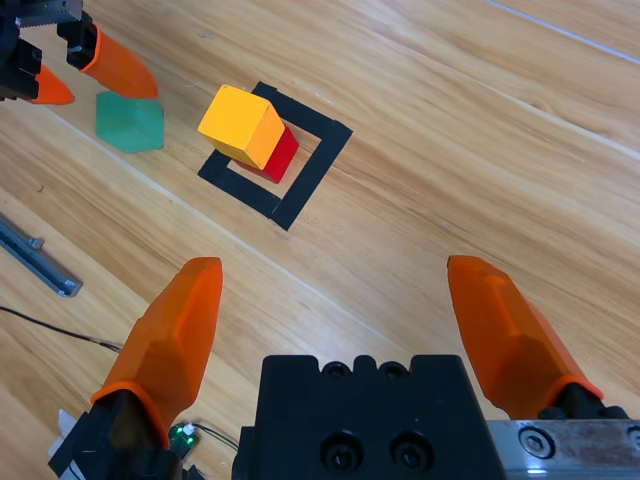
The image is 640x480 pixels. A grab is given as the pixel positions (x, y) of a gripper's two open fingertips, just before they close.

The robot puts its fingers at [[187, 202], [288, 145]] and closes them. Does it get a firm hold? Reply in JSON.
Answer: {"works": false, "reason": "slips"}

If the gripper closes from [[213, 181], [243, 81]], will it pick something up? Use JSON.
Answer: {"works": true}

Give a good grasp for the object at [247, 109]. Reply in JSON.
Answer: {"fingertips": [[227, 178], [266, 92]]}

